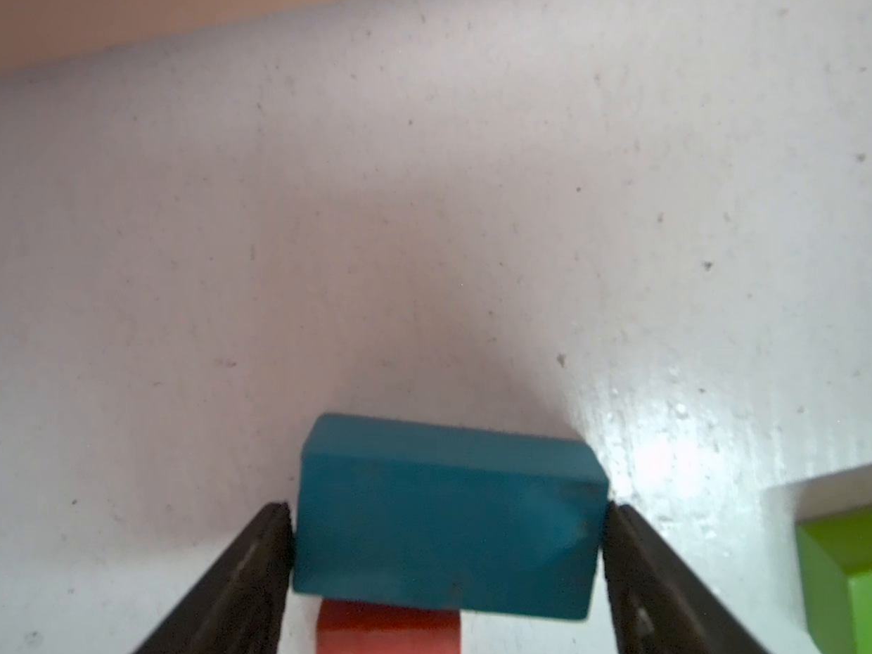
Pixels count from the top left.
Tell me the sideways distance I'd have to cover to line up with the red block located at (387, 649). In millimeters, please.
Looks like 11 mm left.
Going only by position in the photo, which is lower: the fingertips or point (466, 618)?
Point (466, 618) is lower in the photo.
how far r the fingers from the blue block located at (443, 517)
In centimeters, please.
Around 0.9 cm to the blue block located at (443, 517).
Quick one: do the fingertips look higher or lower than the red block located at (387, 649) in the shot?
In the shot, the fingertips appear higher than the red block located at (387, 649).
